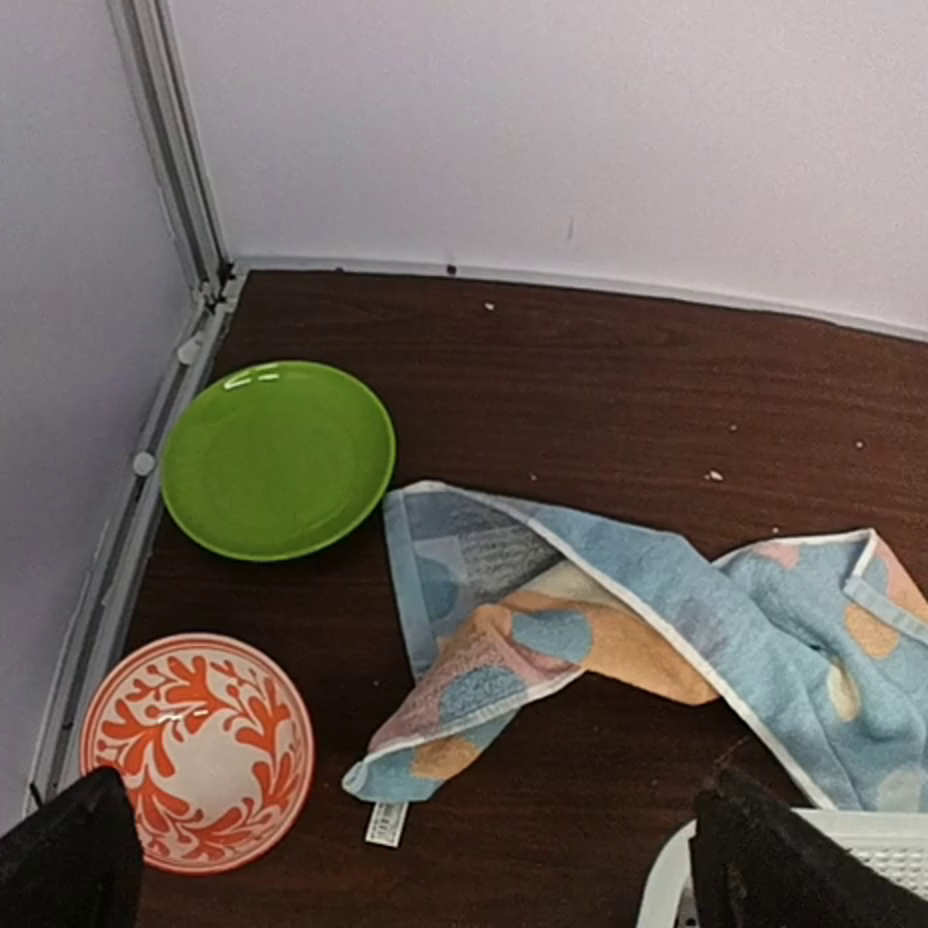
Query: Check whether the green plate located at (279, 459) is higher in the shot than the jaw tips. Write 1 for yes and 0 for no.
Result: 1.
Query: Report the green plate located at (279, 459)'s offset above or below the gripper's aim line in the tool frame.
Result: The TCP, moving up or down in the gripper's own frame to center on the green plate located at (279, 459), needs to go 3.3 in down.
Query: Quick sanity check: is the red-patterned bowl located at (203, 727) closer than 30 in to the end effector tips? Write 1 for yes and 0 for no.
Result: 1
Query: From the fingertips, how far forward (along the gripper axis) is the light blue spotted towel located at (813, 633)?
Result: The light blue spotted towel located at (813, 633): 8.1 in.
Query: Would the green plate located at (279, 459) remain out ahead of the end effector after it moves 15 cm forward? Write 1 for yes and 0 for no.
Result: 1
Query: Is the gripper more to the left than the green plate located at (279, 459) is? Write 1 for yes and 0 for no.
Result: 0
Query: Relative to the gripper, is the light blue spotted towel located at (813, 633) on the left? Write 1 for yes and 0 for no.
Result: 0
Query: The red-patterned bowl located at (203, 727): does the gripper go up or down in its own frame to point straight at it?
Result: In the gripper's frame, pointing straight at the red-patterned bowl located at (203, 727) requires the gripper to move down.
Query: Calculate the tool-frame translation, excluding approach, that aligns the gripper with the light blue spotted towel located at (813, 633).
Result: In the end effector's frame, pointing the fingers straight at the light blue spotted towel located at (813, 633) calls for a shift of 9.1 in right and 5.5 in down.
